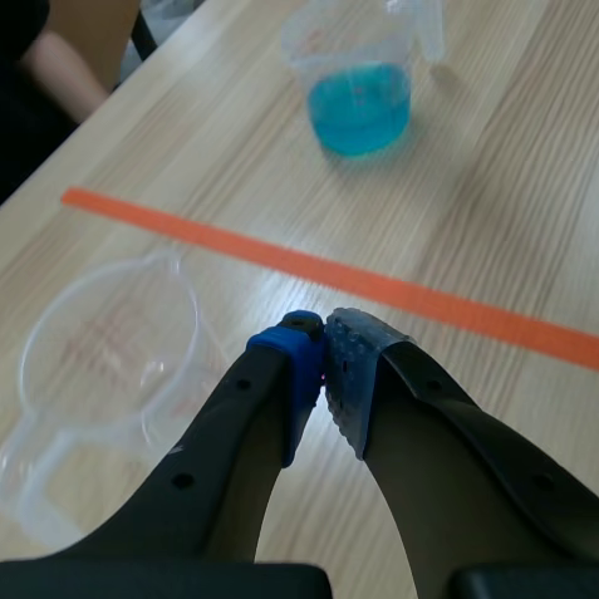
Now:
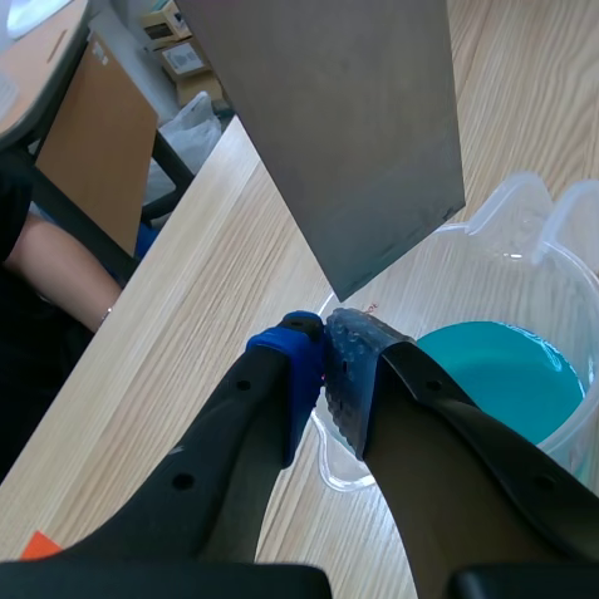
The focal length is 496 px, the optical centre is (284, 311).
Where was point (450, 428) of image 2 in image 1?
on the gripper
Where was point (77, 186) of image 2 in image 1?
[63, 31]
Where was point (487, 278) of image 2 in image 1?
[377, 25]
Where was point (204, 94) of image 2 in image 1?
out of view
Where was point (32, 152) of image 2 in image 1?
out of view
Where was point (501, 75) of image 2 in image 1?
out of view
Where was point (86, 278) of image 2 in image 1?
[87, 84]
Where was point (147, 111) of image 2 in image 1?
out of view
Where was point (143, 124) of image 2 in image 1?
out of view
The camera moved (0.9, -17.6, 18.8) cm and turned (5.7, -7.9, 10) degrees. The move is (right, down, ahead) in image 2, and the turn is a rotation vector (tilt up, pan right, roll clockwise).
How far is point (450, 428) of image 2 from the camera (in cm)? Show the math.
Match in image 1: it moves with the camera, so can't triangulate
Depth by eye ≈ 7.8 cm
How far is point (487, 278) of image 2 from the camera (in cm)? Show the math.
Match in image 1: (377, 25)
Lens distortion: small
With the camera's turn undone = (377, 25) rotated by (-5.7, 7.9, -10) degrees = (396, 63)
Disparity in y = 63 - 278 = -215 px
Pixels from centre = 63 - 311 = -248 px
Depth = (focal length * move down - pixels from centre * move ahead) / disparity = (496 * (-17.6) - (-248) * 18.8) / (-215) = (-8729.6 - (-4662.4)) / (-215) = -4067.2 / (-215) = 18.9 cm
